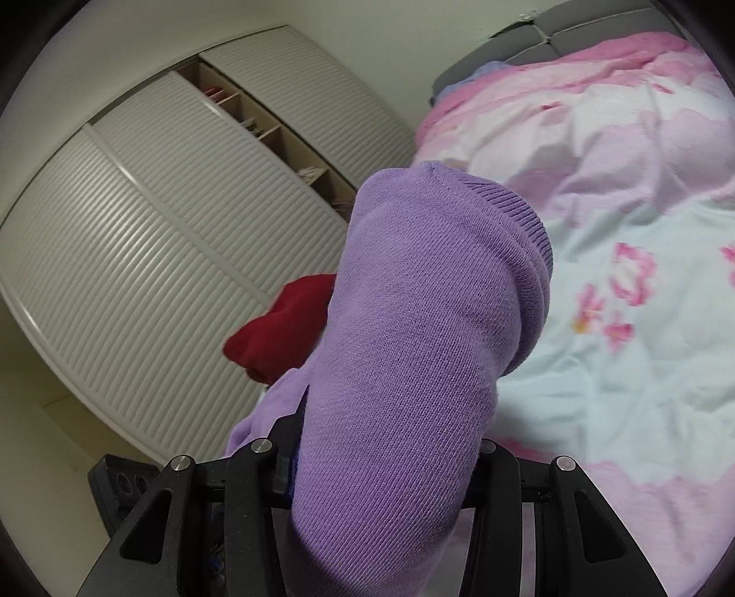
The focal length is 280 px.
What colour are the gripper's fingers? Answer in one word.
Black
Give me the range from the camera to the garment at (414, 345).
It's about 0.064 m away.
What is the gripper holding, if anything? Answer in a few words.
A purple knit garment
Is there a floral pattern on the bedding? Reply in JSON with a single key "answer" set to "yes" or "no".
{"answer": "yes"}
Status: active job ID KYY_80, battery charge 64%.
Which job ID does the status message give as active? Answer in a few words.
KYY_80
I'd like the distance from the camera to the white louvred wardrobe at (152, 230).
Roughly 0.949 m.
